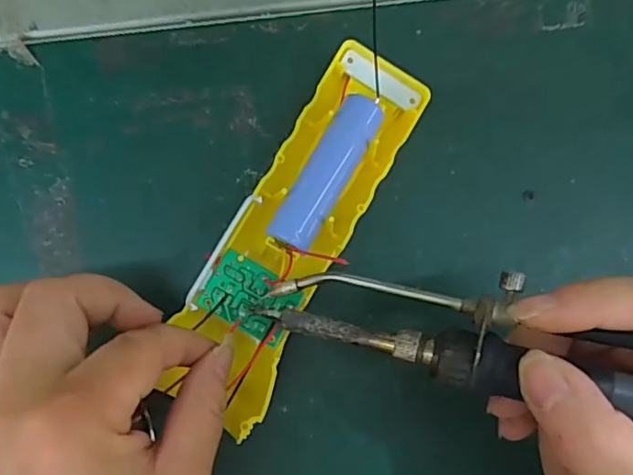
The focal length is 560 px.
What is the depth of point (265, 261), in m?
0.205
